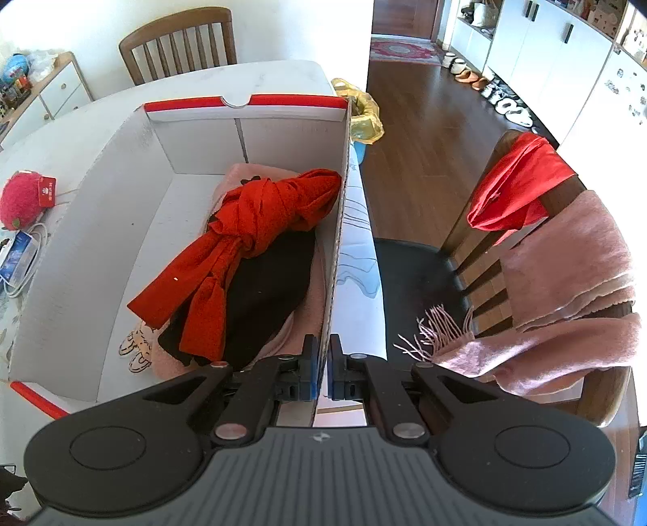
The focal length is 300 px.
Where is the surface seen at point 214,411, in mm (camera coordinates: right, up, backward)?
(-28, -36, -69)

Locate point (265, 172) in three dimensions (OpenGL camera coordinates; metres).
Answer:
(-0.055, 0.095, -0.278)

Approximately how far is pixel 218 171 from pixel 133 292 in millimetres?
156

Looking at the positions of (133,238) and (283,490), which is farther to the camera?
(133,238)

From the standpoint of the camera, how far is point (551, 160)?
0.312m

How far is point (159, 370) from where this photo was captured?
0.173m

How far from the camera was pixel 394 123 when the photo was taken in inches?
58.54

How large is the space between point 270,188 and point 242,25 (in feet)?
3.695

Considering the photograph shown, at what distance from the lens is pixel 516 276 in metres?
0.393

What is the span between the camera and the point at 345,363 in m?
0.102

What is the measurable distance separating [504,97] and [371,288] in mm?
2219

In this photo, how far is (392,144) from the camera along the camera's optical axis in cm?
140.1

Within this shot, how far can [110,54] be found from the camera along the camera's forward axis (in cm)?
77.2

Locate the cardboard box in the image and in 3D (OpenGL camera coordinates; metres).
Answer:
(155,229), at (-0.175, 0.043, -0.280)

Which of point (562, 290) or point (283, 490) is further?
point (562, 290)

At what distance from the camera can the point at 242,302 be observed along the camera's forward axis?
194mm

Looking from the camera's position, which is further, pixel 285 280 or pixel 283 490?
pixel 285 280

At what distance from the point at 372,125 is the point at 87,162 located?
102.0cm
